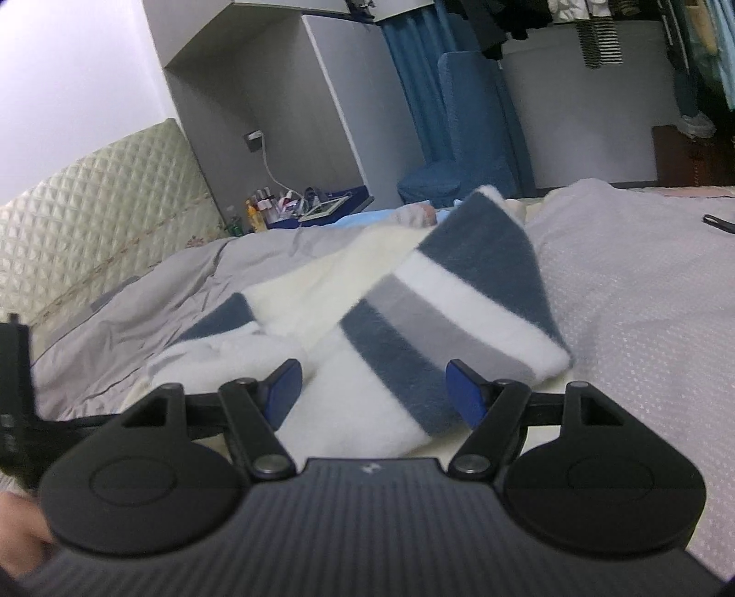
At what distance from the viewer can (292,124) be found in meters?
1.375

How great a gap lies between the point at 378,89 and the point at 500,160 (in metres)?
0.724

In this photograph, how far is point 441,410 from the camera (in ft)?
0.614

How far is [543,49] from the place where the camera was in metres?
1.437

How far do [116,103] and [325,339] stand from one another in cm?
140.6

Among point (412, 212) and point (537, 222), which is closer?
point (537, 222)

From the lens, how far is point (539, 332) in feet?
0.658

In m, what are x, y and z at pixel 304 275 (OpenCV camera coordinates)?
(-0.105, -0.014, 0.521)

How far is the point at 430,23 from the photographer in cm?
153.7

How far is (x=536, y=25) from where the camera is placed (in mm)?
879

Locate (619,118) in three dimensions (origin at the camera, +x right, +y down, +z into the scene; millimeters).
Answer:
(1483, -998, 1455)

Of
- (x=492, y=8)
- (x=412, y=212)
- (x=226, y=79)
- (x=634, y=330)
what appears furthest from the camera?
(x=226, y=79)

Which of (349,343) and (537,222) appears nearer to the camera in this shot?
(349,343)

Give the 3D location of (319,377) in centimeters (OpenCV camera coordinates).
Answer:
(-4.0, 7.0, 24.9)

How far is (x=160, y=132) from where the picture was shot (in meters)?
1.007

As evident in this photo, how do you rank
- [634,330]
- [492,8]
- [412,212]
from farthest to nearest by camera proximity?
[492,8], [412,212], [634,330]

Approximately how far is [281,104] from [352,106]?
1.051 ft

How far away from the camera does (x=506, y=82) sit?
1.659 metres

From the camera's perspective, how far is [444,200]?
143.4 cm

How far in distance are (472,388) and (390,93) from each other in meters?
1.904

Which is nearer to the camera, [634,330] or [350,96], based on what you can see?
[634,330]

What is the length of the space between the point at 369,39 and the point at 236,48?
721 millimetres

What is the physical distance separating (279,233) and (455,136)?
0.883 metres
